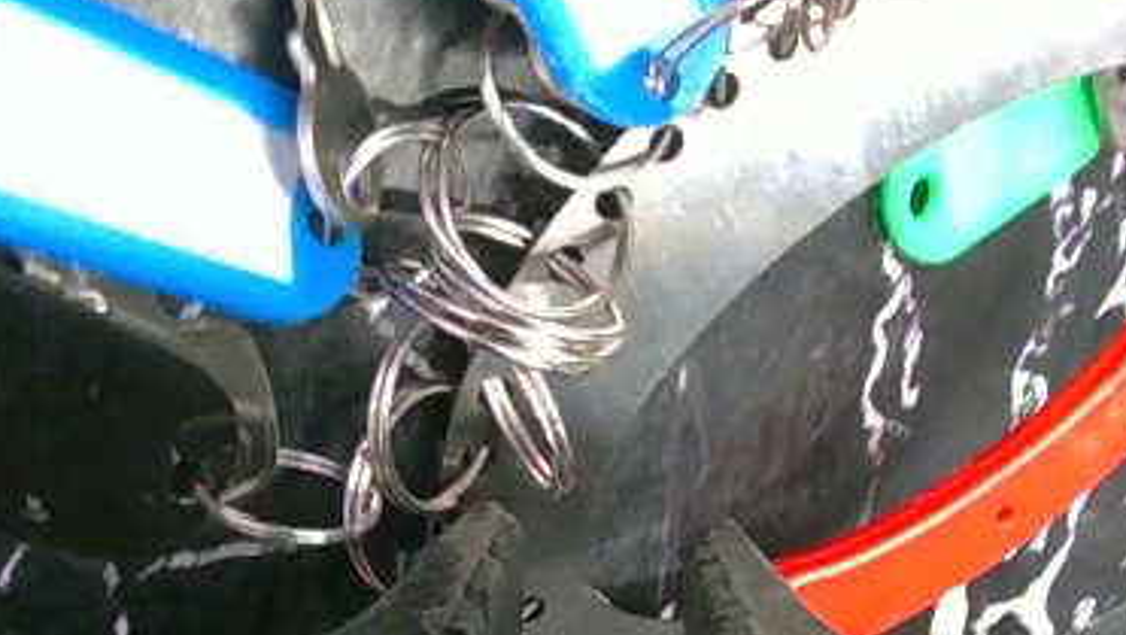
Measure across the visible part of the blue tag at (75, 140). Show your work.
Actual span ≈ 2.0 cm
Edges: (28, 251), (129, 16)
Span in pixels = √((129 − 28)² + (251 − 16)²) = 256 px
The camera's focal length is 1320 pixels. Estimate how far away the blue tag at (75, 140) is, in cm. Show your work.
Depth = focal length × actual span / span in pixels = 1320 × 2.0 / 256 = 10.3 cm
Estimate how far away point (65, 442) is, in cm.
11.7
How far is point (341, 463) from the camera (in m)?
0.139
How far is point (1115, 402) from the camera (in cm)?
19.1
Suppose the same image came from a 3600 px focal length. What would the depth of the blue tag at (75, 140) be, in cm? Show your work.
Depth = focal length × actual span / span in pixels = 3600 × 2.0 / 256 = 28.1 cm
